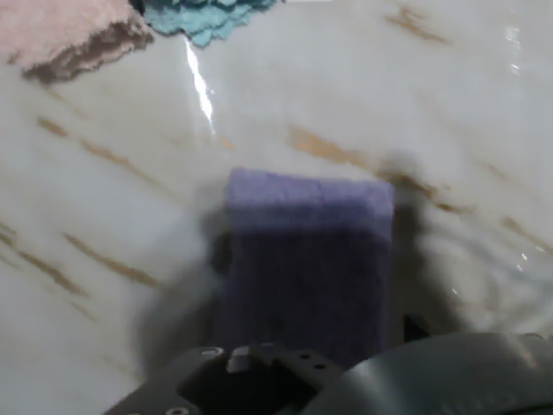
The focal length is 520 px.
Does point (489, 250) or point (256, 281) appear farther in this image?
point (489, 250)

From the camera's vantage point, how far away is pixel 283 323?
0.318 meters

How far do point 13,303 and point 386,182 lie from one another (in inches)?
9.97

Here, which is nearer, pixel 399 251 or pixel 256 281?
pixel 256 281

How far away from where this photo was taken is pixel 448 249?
1.161 ft

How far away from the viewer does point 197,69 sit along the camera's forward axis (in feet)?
1.075

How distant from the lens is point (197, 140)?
33.1 centimetres

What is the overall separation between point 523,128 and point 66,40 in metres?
0.288

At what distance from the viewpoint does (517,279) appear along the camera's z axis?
360mm

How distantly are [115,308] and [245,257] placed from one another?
96mm

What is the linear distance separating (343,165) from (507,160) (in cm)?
10.9

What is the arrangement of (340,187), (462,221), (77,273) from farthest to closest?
1. (462,221)
2. (77,273)
3. (340,187)

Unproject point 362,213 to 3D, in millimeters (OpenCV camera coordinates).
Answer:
(50, 4, 308)

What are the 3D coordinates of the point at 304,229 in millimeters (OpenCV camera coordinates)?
(16, 13, 305)

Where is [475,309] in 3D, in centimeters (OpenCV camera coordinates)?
(13.4, 6.9, 35.9)

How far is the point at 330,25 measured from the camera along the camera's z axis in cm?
33.4

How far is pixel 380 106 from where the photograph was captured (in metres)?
0.342

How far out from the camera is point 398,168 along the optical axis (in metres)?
0.346

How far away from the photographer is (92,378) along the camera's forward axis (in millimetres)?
337

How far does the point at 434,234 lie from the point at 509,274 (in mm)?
59

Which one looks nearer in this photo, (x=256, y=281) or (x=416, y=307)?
(x=256, y=281)

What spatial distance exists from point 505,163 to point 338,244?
133mm

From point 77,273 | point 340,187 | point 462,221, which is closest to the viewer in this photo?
point 340,187
